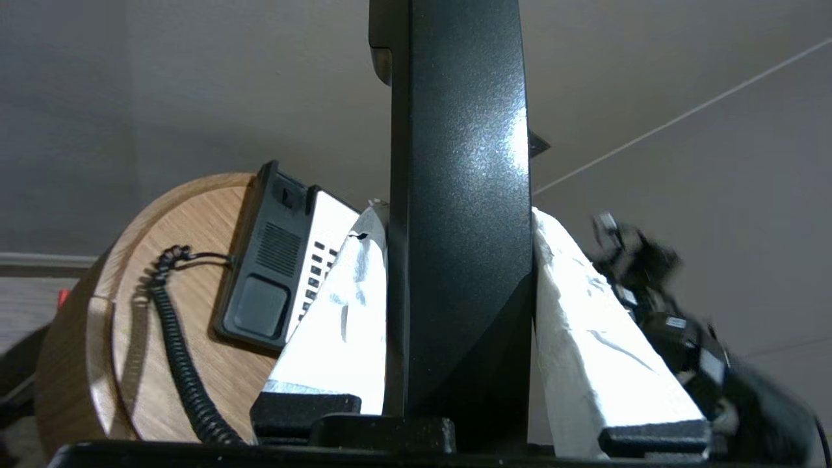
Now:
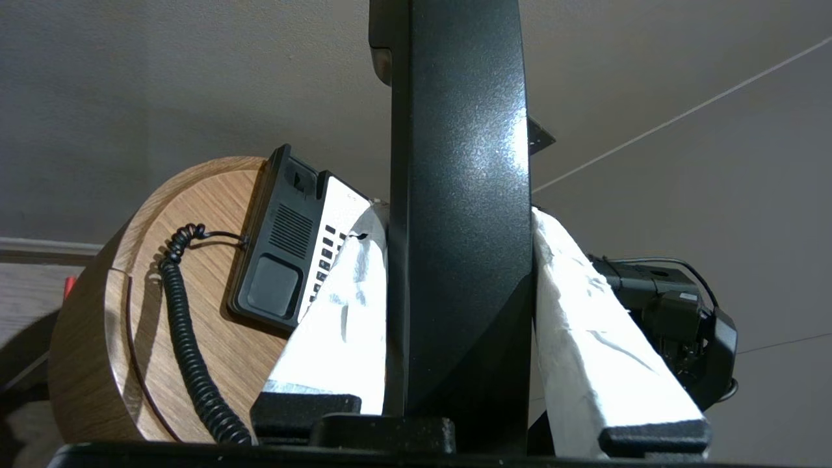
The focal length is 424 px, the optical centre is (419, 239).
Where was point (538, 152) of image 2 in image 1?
[534, 157]
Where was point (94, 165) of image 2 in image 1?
[82, 182]
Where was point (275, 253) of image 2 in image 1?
[262, 272]
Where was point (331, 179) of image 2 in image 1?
[320, 194]
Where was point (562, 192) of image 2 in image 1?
[558, 197]
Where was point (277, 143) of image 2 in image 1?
[265, 159]
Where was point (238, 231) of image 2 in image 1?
[225, 250]
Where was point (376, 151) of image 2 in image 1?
[368, 161]
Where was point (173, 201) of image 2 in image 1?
[158, 222]
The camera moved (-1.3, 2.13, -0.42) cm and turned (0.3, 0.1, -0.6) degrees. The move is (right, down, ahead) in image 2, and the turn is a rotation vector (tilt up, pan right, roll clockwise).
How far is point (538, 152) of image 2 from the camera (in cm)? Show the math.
In image 1: (534, 157)
Lens distortion: small
Corrected for the turn = (534, 157) rotated by (-0.3, -0.1, 0.6) degrees = (534, 161)
Parallax in y = 161 - 152 = 9 px, too small to triangulate
Depth: about 91.1 cm
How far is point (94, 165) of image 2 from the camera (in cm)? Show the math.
In image 1: (82, 182)
Lens distortion: small
Corrected for the turn = (82, 182) rotated by (-0.3, -0.1, 0.6) degrees = (82, 181)
Parallax in y = 181 - 165 = 16 px
Pixels from centre = 181 - 239 = -58 px
Depth = (focal length * move down - pixels from centre * move ahead) / parallax = (424 * 2.13 - (-58) * (-0.42)) / 16 = (903.12 - 24.36) / 16 = 878.76 / 16 = 54.9 cm
